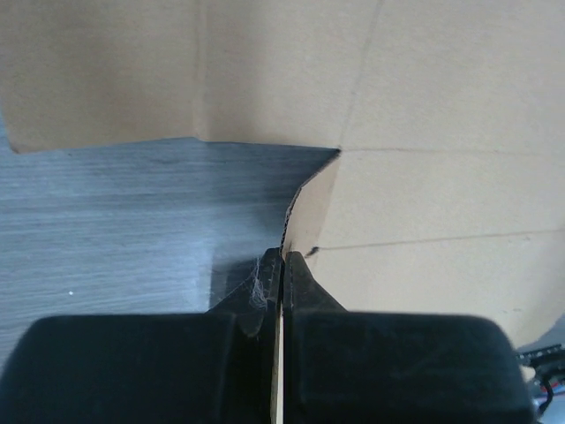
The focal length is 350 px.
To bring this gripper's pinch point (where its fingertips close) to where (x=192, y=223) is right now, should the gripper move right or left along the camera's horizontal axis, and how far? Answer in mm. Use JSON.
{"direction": "left", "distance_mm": 39}

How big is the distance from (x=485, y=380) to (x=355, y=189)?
0.493 feet

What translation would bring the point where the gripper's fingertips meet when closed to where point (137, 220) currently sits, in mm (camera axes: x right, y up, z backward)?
(-61, 14, -1)

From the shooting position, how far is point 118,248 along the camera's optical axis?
6.15 inches

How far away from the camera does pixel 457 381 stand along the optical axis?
30 mm

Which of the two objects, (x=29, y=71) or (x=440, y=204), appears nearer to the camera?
(x=29, y=71)

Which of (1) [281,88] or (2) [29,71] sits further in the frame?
(1) [281,88]

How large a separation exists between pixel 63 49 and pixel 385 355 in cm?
12.7

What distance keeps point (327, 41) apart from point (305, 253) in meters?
0.11

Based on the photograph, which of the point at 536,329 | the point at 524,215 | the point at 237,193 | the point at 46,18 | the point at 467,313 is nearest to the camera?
the point at 46,18

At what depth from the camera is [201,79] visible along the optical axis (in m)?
0.12

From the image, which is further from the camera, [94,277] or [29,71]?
[94,277]

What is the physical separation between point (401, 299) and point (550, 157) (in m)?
0.13

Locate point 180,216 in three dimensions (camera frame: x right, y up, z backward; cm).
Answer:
(-4.6, -0.1, -15.6)

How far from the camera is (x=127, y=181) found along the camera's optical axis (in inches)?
5.48

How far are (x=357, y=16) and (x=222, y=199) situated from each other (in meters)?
0.09

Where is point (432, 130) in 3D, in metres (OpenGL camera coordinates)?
(0.073, 0.041, -0.168)

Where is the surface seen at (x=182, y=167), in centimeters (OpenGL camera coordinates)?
(-4.2, 1.9, -14.2)

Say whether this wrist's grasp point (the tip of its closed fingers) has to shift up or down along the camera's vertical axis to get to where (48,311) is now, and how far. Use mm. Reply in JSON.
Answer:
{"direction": "down", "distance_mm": 30}

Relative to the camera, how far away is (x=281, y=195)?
0.543 feet

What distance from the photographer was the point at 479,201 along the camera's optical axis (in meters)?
0.21

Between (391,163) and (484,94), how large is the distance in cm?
5.4

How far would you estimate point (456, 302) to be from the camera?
28.1 centimetres

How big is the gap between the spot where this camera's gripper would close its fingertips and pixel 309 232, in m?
0.04

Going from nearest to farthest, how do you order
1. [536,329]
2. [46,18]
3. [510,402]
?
[510,402] → [46,18] → [536,329]

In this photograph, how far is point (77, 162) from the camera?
129 mm

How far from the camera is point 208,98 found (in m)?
0.13
